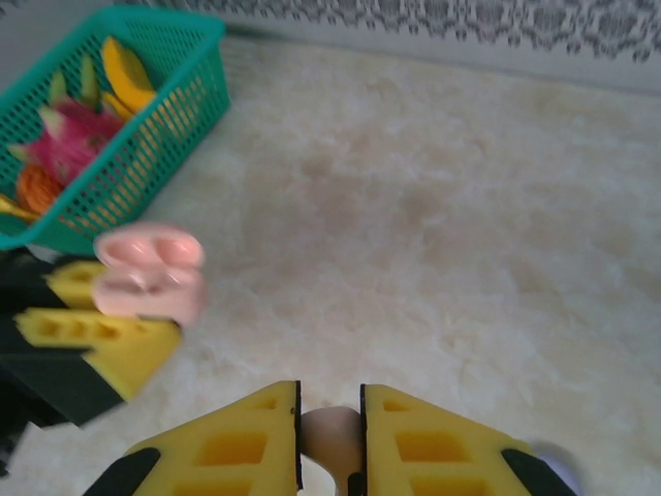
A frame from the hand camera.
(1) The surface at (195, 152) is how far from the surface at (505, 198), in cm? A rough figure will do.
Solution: Looks like 39 centimeters.
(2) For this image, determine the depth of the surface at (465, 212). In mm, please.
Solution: Its depth is about 399 millimeters.
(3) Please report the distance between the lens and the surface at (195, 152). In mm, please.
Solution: 543 millimeters, roughly.
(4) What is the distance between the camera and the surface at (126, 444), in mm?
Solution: About 366 millimeters from the camera.
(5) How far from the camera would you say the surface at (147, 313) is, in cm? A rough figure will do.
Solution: Estimated at 18 centimeters.
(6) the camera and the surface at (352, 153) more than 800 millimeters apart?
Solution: no
